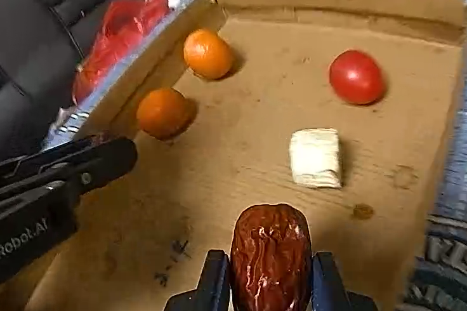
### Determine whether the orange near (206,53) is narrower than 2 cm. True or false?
false

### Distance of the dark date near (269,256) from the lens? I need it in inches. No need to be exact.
approx. 4 in

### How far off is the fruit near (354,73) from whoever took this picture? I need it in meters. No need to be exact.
approx. 0.21 m

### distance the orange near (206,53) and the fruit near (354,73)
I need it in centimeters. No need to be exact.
approx. 10 cm

